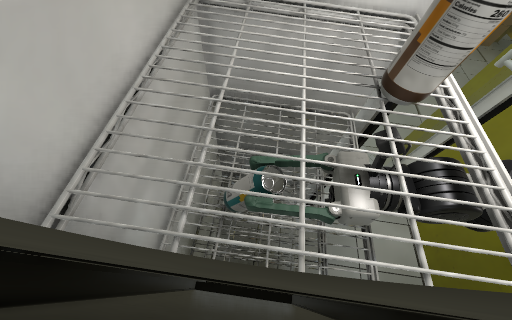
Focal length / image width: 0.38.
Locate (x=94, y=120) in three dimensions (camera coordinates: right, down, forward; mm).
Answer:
(-147, -36, 191)

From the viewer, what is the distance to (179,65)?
35.1 cm

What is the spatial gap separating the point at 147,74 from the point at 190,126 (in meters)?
0.104

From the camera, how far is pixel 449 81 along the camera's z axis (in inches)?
10.61

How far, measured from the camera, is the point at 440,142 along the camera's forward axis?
2.823 feet

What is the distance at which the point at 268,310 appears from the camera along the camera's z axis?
19.97 inches

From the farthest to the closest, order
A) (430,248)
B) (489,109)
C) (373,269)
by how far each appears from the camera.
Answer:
(430,248) → (489,109) → (373,269)

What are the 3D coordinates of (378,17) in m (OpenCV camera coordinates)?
(0.203, -0.236, 0.347)

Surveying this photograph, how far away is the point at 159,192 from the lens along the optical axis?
345mm

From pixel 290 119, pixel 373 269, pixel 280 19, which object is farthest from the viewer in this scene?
pixel 290 119

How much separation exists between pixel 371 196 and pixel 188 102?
0.357 metres

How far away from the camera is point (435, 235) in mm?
1160

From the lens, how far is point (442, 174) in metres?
0.265

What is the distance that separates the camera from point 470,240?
3.201 feet

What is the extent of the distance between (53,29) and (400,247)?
5.257ft

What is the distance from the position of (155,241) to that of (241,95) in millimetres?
398

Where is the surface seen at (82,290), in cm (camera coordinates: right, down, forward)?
(-22.8, 17.2, 27.5)

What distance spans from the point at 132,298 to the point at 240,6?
1.795 ft

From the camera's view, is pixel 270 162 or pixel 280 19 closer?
pixel 270 162

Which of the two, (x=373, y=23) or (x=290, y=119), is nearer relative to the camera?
(x=373, y=23)

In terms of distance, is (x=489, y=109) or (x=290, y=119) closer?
(x=290, y=119)

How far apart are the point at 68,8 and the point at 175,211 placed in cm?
33.2

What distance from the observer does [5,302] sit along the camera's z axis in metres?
0.185
